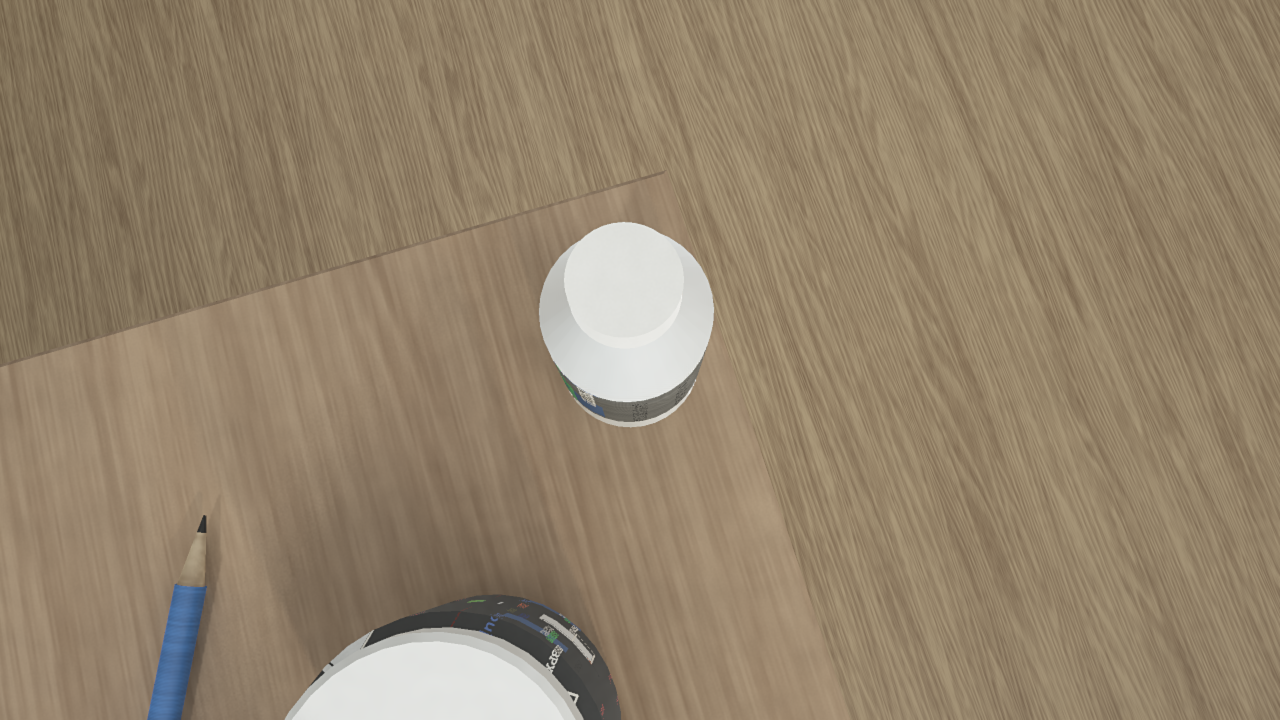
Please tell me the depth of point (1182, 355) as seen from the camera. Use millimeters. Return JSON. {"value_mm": 1161}
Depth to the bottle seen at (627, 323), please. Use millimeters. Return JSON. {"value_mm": 221}
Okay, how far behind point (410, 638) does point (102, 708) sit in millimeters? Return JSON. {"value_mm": 87}
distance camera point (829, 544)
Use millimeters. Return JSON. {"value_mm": 1115}
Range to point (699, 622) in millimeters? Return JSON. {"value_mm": 304}
